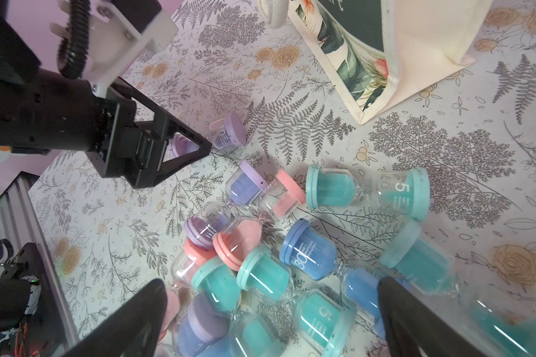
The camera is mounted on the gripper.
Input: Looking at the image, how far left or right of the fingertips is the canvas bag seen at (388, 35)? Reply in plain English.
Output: 91 millimetres right, roughly.
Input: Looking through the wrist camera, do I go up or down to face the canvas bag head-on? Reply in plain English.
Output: Up in the wrist-cam view.
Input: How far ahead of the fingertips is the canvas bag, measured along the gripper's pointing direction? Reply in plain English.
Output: Something like 132 millimetres.
